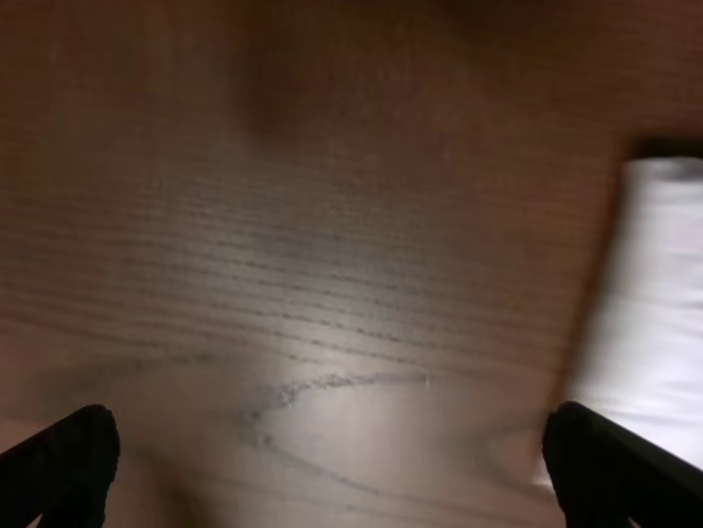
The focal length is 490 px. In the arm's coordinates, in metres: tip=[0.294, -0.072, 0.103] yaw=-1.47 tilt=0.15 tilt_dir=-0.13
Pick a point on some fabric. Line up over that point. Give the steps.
Fabric: at (697, 374)
Spot straight below the gripper: (322, 253)
Gap right in the image ~ 0.171 m
Gap up in the image ~ -0.057 m
Image right, in the arm's axes = (cos(yaw), sin(yaw)) = (cos(-1.47), sin(-1.47)) = (0.101, -0.995)
Image up, in the arm's axes = (-sin(yaw), cos(yaw)) = (0.995, 0.101)
Move = gap right * image right + gap up * image up = 0.171 * (0.101, -0.995) + (-0.057) * (0.995, 0.101) = (-0.039, -0.176) m
Target = tip + move = (0.294, -0.072) + (-0.039, -0.176) = (0.255, -0.248) m
Length of the move = sqrt((-0.039)**2 + (-0.176)**2) = 0.180 m
Lined up to begin with (within 0.02 m)? 0.180 >= 0.02, so no
